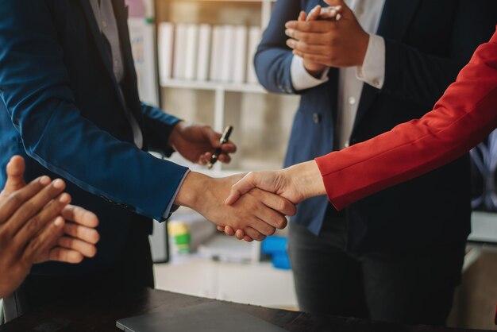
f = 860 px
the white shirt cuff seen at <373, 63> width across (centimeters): 6
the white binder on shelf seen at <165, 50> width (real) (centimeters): 6
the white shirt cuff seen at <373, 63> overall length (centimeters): 12
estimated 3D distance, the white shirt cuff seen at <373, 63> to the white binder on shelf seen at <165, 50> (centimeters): 179
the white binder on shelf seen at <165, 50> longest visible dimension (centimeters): 25
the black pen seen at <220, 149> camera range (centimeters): 235
